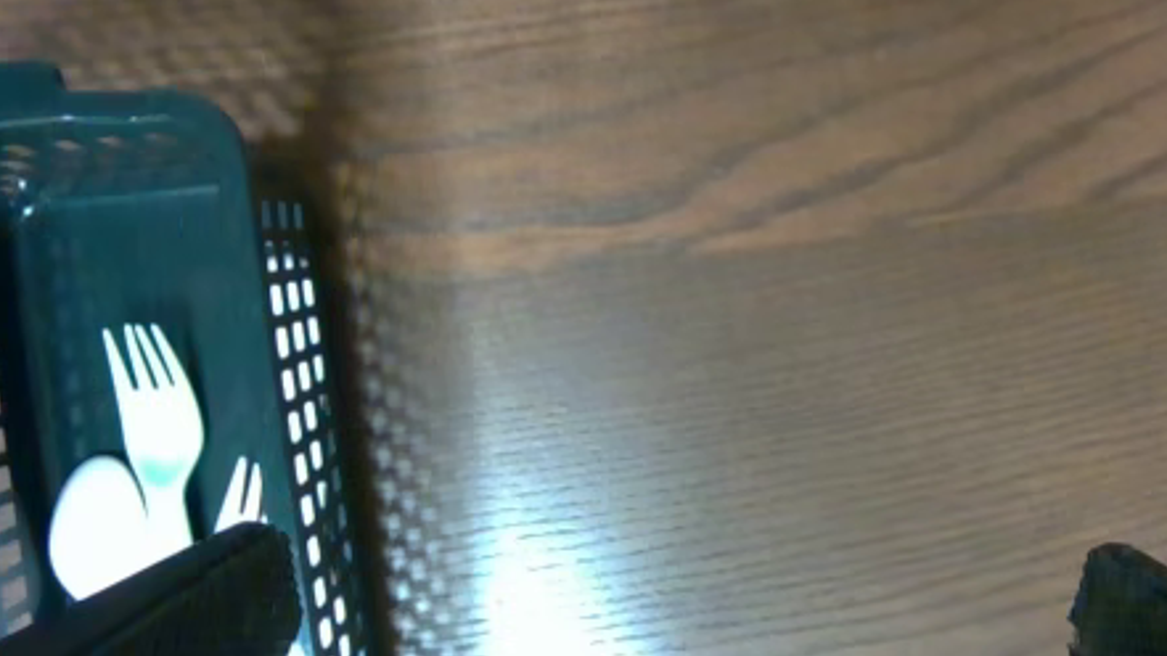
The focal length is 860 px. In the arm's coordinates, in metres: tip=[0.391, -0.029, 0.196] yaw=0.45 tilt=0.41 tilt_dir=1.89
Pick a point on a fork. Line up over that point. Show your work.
Fork: at (152, 384)
Going straight down, the gripper lands at: (646, 373)
Offset right in the picture ≈ -0.165 m
Offset up in the picture ≈ -0.004 m
Picture right, in the arm's axes = (cos(yaw), sin(yaw)) = (cos(0.45), sin(0.45)) = (0.900, 0.435)
Picture up, in the arm's axes = (-sin(yaw), cos(yaw)) = (-0.435, 0.900)
Move = offset right × picture right + offset up × picture up = -0.165 × (0.900, 0.435) + (-0.004) × (-0.435, 0.900) = (-0.147, -0.075) m
Goal = tip + move = (0.391, -0.029) + (-0.147, -0.075) = (0.244, -0.104) m
Distance to move = √((-0.147)² + (-0.075)²) = 0.165 m
Lined up already (within 0.02 m)? 0.165 ≥ 0.02, so no
